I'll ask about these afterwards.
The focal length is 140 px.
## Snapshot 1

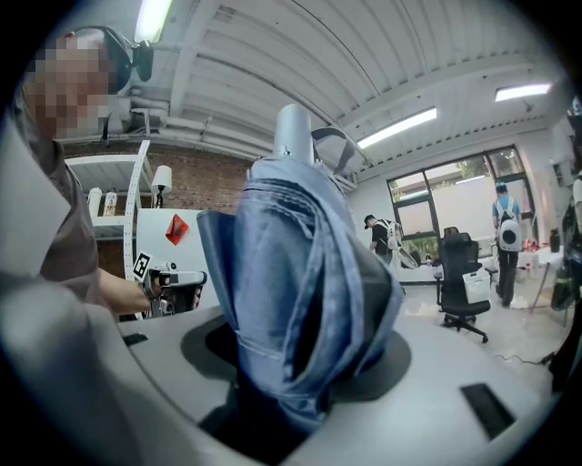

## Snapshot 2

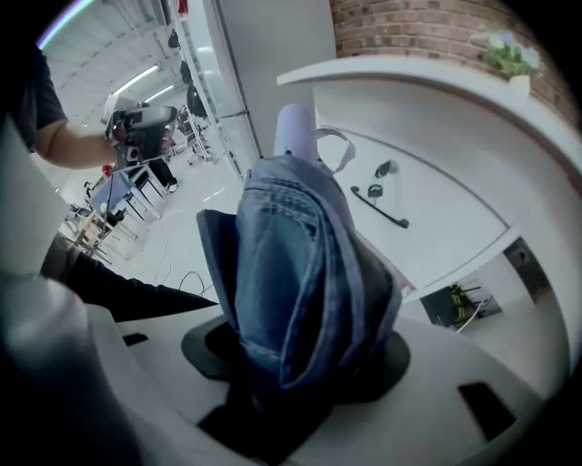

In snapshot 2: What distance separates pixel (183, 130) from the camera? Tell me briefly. Pixel (183, 130) sits about 5.1 ft away.
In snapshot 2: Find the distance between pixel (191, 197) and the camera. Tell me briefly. Roughly 4.3 ft from the viewpoint.
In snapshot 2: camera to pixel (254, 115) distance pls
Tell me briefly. I'd estimate 1.4 ft.
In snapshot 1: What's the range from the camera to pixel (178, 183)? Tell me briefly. It's 4.0 ft away.
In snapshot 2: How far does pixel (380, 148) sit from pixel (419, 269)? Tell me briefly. It comes to 0.7 ft.
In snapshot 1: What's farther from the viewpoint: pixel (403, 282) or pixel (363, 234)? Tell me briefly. It would be pixel (363, 234).
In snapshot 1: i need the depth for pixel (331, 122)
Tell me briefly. About 5.5 ft.
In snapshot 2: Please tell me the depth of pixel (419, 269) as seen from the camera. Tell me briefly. Somewhere near 0.6 ft.
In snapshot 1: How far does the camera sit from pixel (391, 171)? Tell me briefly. Roughly 9.3 ft from the viewpoint.
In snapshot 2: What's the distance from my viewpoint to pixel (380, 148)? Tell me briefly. 0.5 ft.
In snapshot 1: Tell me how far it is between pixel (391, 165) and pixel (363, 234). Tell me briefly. ~6.0 ft
